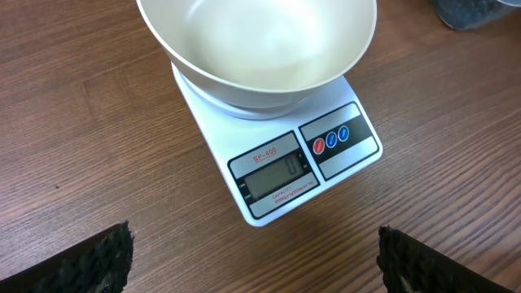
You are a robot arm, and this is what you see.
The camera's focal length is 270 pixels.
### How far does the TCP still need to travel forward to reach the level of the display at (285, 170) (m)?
About 0.130 meters along the axis.

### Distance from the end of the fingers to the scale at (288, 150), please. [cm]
That's about 14.7 centimeters.

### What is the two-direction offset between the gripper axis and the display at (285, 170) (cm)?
Shift 2.2 centimeters right and 4.9 centimeters down.

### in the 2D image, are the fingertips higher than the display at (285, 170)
No.

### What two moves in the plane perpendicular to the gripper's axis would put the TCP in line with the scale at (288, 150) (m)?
Go 0.025 meters right and 0.034 meters down.

